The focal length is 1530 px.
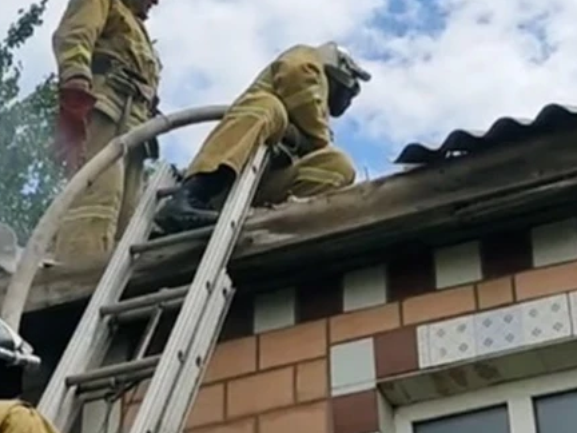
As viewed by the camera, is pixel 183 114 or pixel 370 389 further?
pixel 183 114

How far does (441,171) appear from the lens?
5540 millimetres

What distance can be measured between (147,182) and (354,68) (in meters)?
1.19

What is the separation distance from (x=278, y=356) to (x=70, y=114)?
1.81m

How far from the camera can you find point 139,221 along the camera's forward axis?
18.4 feet

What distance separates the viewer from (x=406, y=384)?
539 centimetres

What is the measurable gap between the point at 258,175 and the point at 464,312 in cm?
100

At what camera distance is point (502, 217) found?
5.47m

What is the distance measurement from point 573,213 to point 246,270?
121cm

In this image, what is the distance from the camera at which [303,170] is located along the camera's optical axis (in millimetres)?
6294

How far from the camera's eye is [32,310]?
5.92 metres

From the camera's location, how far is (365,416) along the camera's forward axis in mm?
5324

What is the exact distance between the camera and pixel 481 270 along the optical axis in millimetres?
5512

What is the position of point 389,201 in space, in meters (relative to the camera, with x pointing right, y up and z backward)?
(0.36, 0.06, -5.54)

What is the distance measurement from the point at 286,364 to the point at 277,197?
0.91 m

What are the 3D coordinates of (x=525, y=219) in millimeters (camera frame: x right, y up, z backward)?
(840, -12, -5493)

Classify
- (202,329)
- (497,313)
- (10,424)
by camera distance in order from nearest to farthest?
(10,424) < (202,329) < (497,313)

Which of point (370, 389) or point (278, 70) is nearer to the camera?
point (370, 389)

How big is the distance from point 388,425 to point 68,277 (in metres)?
1.41

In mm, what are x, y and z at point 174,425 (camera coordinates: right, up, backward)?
(-308, -565, -4112)

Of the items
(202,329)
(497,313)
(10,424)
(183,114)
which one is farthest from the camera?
(183,114)

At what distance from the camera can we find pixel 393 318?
218 inches

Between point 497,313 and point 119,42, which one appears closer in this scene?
point 497,313
